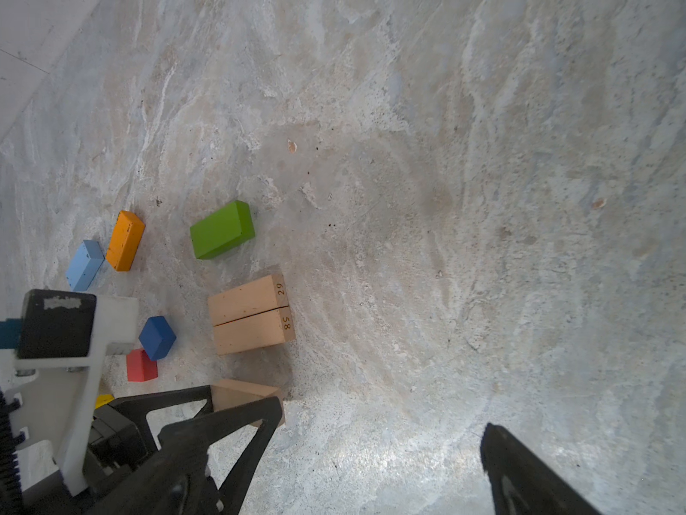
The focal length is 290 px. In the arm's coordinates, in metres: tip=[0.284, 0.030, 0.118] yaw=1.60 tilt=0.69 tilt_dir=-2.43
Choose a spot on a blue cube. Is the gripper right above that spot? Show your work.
Blue cube: at (157, 337)
Where the gripper would land: (414, 366)
Gap right in the image ≈ -0.250 m
Gap up in the image ≈ 0.005 m
Image right, in the arm's axes = (cos(yaw), sin(yaw)) = (cos(1.60), sin(1.60)) = (-0.029, 1.000)
Image up, in the arm's axes = (-sin(yaw), cos(yaw)) = (-1.000, -0.029)
Move = gap right · image right + gap up · image up = -0.250 · (-0.029, 1.000) + 0.005 · (-1.000, -0.029) = (0.002, -0.250) m
New position = tip + move = (0.284, 0.030) + (0.002, -0.250) = (0.286, -0.220) m
Length of the move = √(0.002² + (-0.250)²) = 0.250 m
Lined up (within 0.02 m)? 0.250 ≥ 0.02, so no
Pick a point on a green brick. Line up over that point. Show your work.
Green brick: at (221, 230)
Where the gripper would land: (414, 366)
Gap right in the image ≈ -0.158 m
Gap up in the image ≈ 0.096 m
Image right, in the arm's axes = (cos(yaw), sin(yaw)) = (cos(1.60), sin(1.60)) = (-0.029, 1.000)
Image up, in the arm's axes = (-sin(yaw), cos(yaw)) = (-1.000, -0.029)
Move = gap right · image right + gap up · image up = -0.158 · (-0.029, 1.000) + 0.096 · (-1.000, -0.029) = (-0.091, -0.161) m
New position = tip + move = (0.284, 0.030) + (-0.091, -0.161) = (0.193, -0.131) m
Length of the move = √((-0.091)² + (-0.161)²) = 0.185 m
Lined up before the move (within 0.02 m)? 0.185 ≥ 0.02, so no
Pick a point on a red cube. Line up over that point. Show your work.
Red cube: at (141, 365)
Where the gripper would land: (414, 366)
Gap right in the image ≈ -0.278 m
Gap up in the image ≈ -0.023 m
Image right, in the arm's axes = (cos(yaw), sin(yaw)) = (cos(1.60), sin(1.60)) = (-0.029, 1.000)
Image up, in the arm's axes = (-sin(yaw), cos(yaw)) = (-1.000, -0.029)
Move = gap right · image right + gap up · image up = -0.278 · (-0.029, 1.000) + (-0.023) · (-1.000, -0.029) = (0.031, -0.277) m
New position = tip + move = (0.284, 0.030) + (0.031, -0.277) = (0.315, -0.247) m
Length of the move = √(0.031² + (-0.277)²) = 0.279 m
Lined up before the move (within 0.02 m)? 0.279 ≥ 0.02, so no
